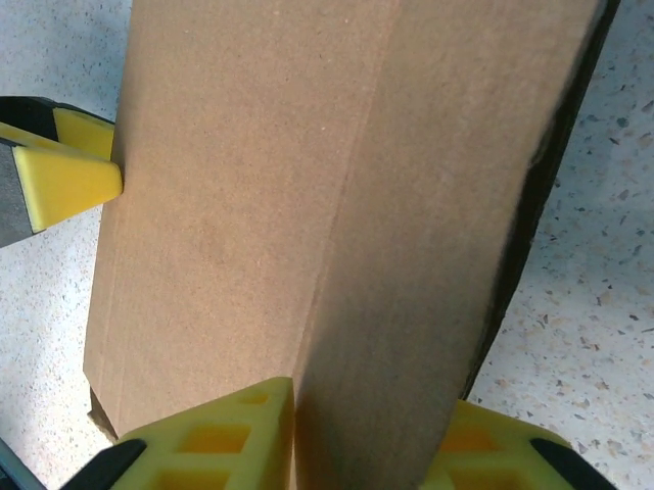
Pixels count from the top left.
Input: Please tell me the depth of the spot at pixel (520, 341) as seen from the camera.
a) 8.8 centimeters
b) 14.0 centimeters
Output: b
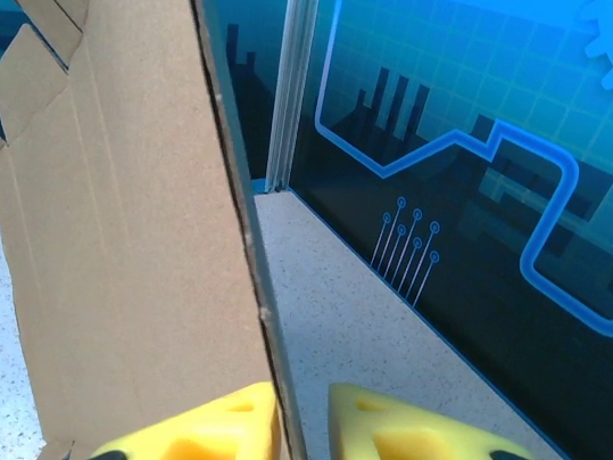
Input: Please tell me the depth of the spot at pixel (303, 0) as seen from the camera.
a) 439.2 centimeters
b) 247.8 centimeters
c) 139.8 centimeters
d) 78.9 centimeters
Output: d
